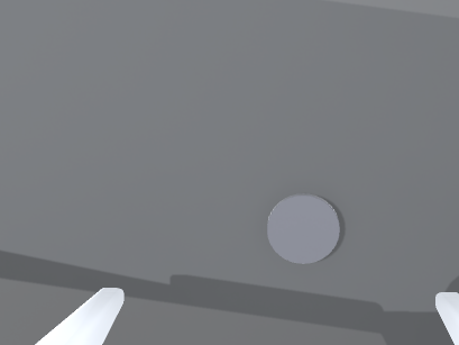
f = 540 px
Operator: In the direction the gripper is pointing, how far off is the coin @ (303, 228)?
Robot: 1.3 centimetres
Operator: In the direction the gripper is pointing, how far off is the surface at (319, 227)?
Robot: 1.3 centimetres
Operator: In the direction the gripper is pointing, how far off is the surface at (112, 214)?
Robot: 1.5 centimetres
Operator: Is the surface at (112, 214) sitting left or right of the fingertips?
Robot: left
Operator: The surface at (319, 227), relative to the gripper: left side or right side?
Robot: right
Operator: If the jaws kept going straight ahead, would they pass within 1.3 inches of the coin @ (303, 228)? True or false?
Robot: true
